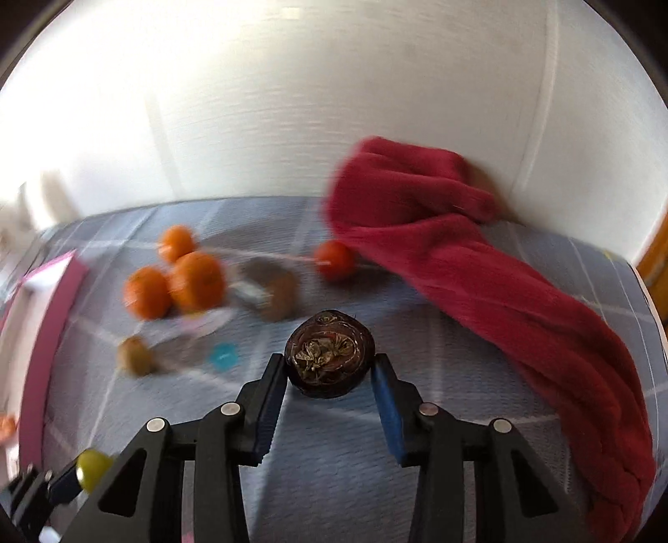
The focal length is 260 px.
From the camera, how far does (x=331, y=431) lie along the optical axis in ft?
0.388

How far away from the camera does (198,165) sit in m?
0.240

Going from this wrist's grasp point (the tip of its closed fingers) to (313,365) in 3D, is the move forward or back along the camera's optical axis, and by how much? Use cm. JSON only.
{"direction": "back", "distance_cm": 2.3}

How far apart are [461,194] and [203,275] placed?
0.577ft

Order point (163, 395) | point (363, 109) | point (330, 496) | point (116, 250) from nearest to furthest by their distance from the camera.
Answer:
point (330, 496), point (163, 395), point (363, 109), point (116, 250)

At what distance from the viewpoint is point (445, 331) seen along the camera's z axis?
153 mm

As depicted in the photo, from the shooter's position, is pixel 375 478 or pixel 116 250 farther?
pixel 116 250

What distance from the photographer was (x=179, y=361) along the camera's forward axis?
0.143 metres

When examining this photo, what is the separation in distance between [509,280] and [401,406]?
0.096 m

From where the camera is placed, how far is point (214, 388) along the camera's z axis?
5.21 inches

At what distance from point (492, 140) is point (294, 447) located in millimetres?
290

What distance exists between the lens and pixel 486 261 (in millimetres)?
126

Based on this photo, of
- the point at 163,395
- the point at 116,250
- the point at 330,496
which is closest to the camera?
the point at 330,496

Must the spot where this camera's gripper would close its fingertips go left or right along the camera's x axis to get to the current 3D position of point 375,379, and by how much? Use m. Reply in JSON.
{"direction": "right", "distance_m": 0.019}

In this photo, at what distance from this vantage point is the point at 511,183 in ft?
0.673

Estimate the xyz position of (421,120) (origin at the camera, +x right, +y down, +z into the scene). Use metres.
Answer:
(0.083, -0.152, 0.181)

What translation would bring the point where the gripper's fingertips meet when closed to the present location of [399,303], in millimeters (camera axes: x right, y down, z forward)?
(47, -29, 39)

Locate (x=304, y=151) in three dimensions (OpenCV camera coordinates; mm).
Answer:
(-23, -135, 222)

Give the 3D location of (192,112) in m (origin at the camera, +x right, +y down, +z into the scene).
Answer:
(-0.139, -0.183, 0.189)

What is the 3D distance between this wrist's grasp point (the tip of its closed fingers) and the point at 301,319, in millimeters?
42

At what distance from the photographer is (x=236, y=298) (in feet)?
0.570

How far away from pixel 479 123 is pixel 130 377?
350 millimetres

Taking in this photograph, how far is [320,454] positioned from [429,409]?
6.8 centimetres

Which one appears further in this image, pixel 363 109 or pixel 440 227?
pixel 363 109

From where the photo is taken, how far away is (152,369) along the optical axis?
0.447ft

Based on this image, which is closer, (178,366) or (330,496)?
(330,496)

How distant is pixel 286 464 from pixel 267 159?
25.8 cm
